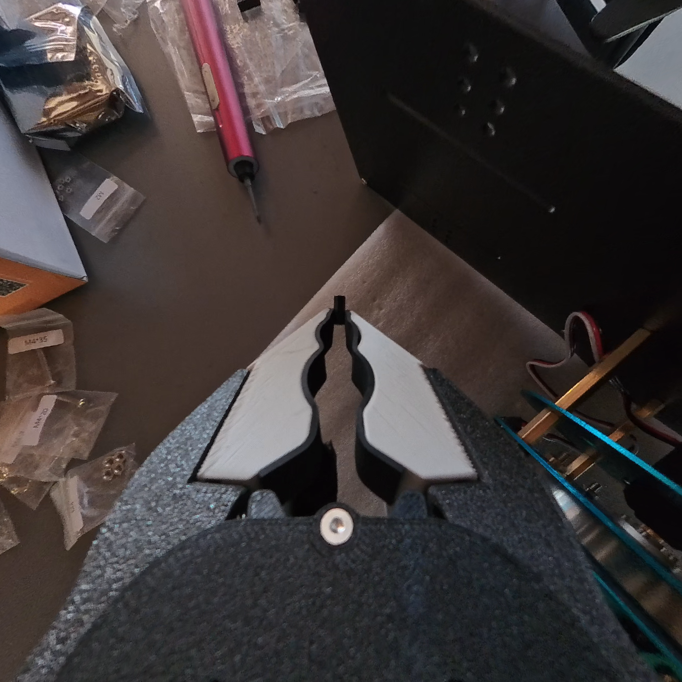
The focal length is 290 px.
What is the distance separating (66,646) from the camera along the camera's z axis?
0.136 ft

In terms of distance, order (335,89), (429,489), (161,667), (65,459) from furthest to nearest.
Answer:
(65,459), (335,89), (429,489), (161,667)

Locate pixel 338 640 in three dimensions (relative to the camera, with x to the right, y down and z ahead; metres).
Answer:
(0.000, 0.041, 0.039)

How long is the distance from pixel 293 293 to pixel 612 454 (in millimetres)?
163

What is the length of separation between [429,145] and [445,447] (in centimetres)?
10.2

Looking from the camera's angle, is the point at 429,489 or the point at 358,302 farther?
the point at 358,302

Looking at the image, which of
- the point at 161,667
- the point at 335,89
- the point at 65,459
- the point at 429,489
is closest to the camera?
the point at 161,667

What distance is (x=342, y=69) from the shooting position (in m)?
0.102

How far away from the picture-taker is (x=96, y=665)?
37mm

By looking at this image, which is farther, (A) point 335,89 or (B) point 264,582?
(A) point 335,89

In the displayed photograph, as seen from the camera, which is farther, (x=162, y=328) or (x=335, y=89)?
(x=162, y=328)

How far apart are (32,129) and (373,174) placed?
21.3 centimetres

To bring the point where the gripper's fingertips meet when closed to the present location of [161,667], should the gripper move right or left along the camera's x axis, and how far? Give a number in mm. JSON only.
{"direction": "left", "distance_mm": 23}

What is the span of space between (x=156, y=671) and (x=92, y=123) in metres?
0.274

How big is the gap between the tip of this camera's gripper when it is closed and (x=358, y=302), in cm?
3.2

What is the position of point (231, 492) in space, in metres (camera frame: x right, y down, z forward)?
(-0.023, 0.032, 0.060)

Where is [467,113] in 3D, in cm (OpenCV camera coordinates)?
(3.5, -6.2, 7.8)

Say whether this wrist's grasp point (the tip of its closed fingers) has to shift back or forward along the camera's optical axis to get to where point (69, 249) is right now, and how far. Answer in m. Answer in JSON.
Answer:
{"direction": "forward", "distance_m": 0.032}

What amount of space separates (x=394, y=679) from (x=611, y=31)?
0.325 m

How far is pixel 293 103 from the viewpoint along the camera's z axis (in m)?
0.195

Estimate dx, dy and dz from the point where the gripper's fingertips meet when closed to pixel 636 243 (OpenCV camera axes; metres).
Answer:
(0.075, -0.011, -0.079)

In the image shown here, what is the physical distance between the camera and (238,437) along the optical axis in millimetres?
72

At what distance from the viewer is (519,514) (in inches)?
2.25

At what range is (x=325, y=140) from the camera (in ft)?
0.632

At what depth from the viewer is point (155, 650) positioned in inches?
1.52

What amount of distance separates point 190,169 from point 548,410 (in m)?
0.246

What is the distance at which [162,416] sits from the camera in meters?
0.181
